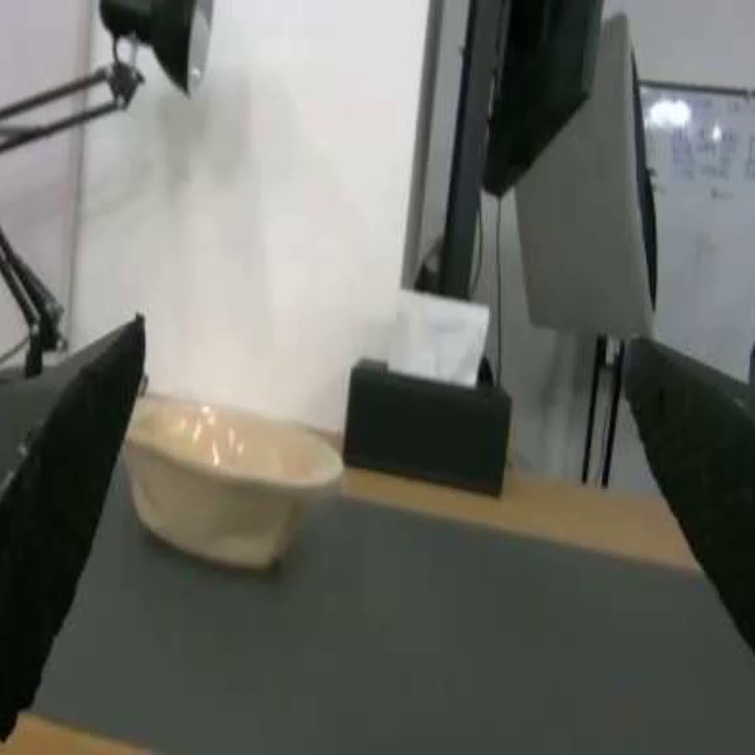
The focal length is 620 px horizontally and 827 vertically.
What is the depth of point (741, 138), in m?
2.54
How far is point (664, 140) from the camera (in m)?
2.59
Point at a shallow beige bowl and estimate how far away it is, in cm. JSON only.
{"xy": [229, 480], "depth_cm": 43.2}
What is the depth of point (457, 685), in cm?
37.7
